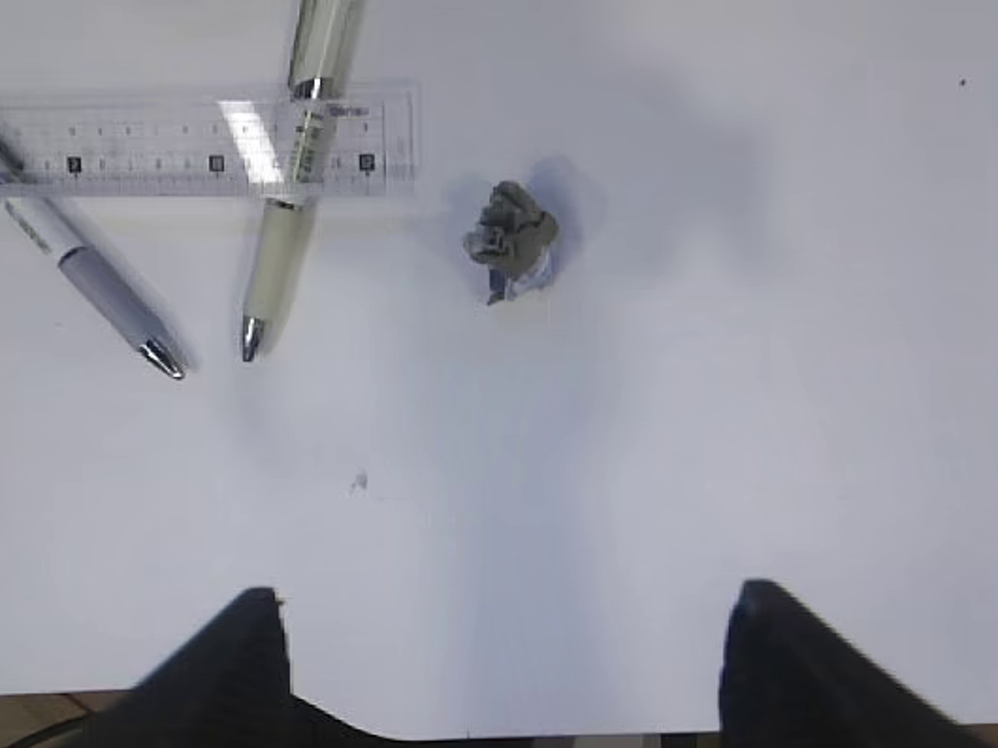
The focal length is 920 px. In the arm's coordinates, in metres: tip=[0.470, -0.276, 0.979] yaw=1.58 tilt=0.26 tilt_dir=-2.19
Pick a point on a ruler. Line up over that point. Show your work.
Ruler: pixel (125, 146)
Going straight down, the gripper lands at: (607, 339)
Offset right in the picture ≈ -0.162 m
Offset up in the picture ≈ 0.058 m
Picture right, in the arm's axes = (cos(yaw), sin(yaw)) = (cos(1.58), sin(1.58)) = (-0.009, 1.000)
Picture up, in the arm's axes = (-sin(yaw), cos(yaw)) = (-1.000, -0.009)
Move = offset right × picture right + offset up × picture up = -0.162 × (-0.009, 1.000) + 0.058 × (-1.000, -0.009) = (-0.057, -0.163) m
New position = tip + move = (0.470, -0.276) + (-0.057, -0.163) = (0.413, -0.439) m
Length of the move = √((-0.057)² + (-0.163)²) = 0.173 m
Lined up before moving (within 0.02 m)? 0.173 ≥ 0.02, so no
